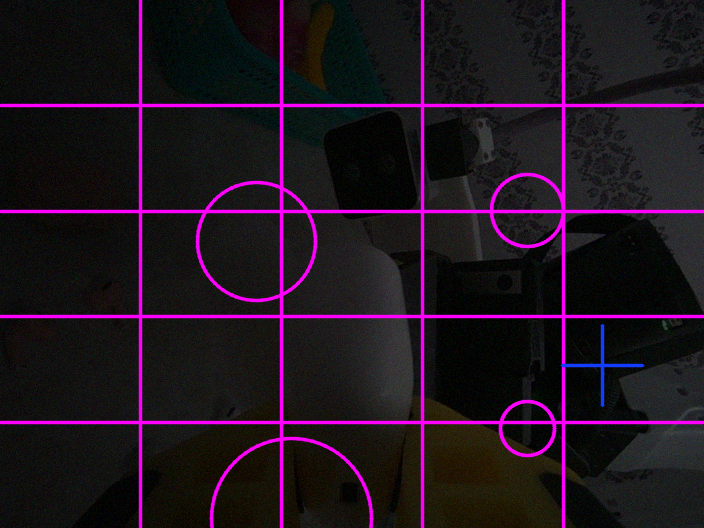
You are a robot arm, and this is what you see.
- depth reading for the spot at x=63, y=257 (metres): 0.27
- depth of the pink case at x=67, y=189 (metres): 0.26
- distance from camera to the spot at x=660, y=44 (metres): 0.54
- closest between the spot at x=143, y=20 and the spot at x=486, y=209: spot at x=143, y=20
